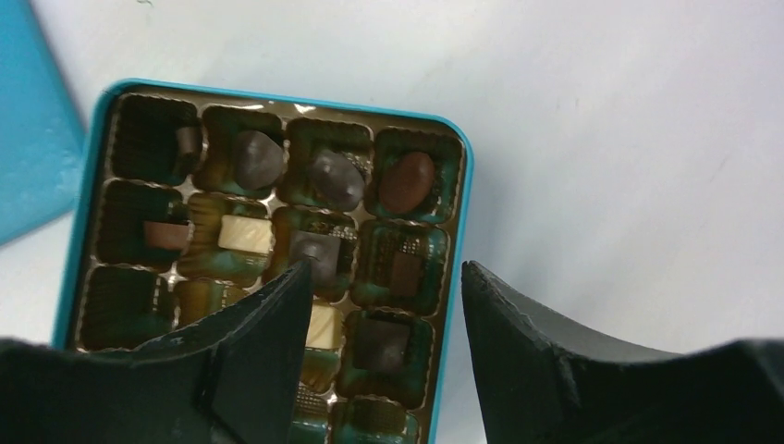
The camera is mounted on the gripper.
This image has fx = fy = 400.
<question>Which half, top or bottom, does the lid located at (42,129) occupy after the frame is given a three-quarter turn anticlockwise? Return JSON.</question>
<answer>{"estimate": "top"}</answer>
<question>If horizontal pixel positions are counted from the image's left edge, is the lid located at (42,129)'s value larger or smaller than the gripper's? Return JSON.</question>
<answer>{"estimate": "smaller"}</answer>
<question>Suppose the teal box located at (145,286) gets flicked horizontally so it leaves the picture as soon as possible. Does it go left or right? Return JSON.</question>
<answer>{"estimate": "left"}</answer>
